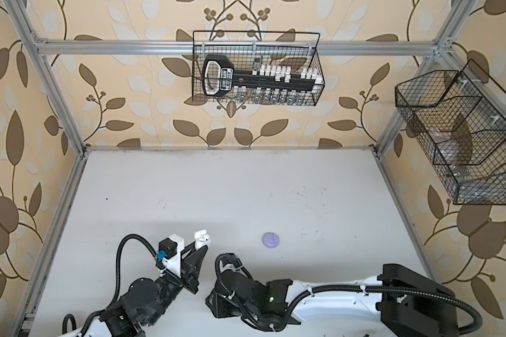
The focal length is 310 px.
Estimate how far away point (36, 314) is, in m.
0.849
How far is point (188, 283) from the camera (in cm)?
65.6
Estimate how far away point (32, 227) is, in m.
0.969
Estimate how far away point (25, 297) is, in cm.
91.9
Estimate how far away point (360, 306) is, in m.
0.481
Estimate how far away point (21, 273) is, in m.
0.901
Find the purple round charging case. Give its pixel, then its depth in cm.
(271, 240), 96.4 cm
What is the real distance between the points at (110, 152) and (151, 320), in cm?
75.9
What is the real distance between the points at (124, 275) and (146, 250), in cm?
10.9
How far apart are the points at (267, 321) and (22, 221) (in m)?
0.748
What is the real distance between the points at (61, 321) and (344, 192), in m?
0.932
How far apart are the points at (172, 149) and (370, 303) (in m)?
0.901
